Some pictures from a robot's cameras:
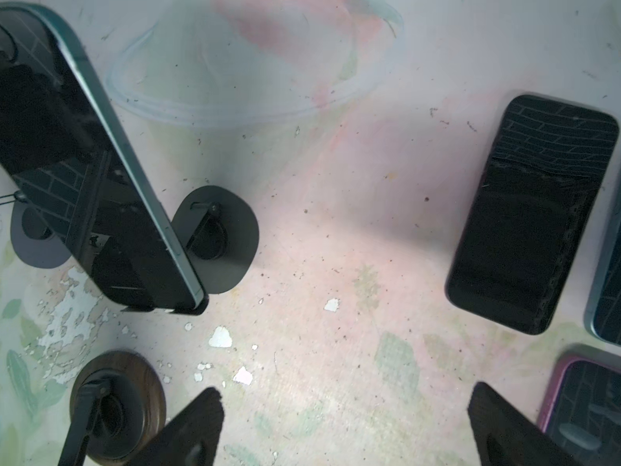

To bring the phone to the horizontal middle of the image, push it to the left.
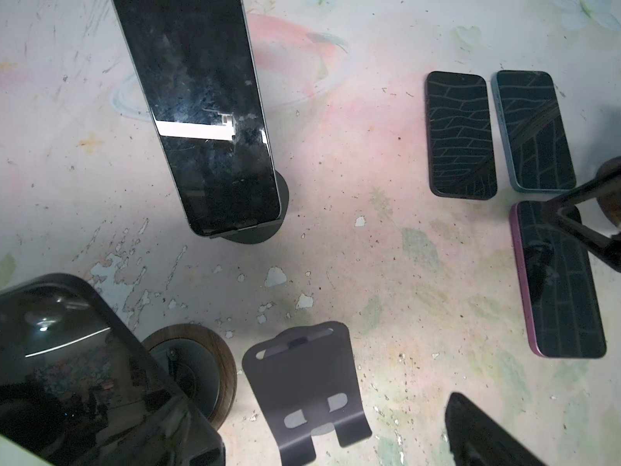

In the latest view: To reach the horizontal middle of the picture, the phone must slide left.
